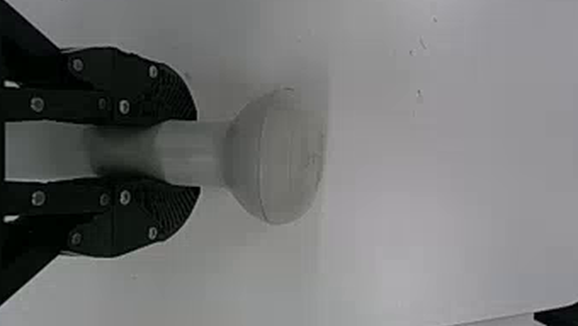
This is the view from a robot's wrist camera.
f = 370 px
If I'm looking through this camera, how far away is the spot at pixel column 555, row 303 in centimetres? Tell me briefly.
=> Somewhere near 32.1 cm.
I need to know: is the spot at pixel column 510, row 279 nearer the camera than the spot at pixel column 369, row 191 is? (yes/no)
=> No
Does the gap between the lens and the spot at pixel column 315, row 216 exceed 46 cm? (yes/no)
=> No
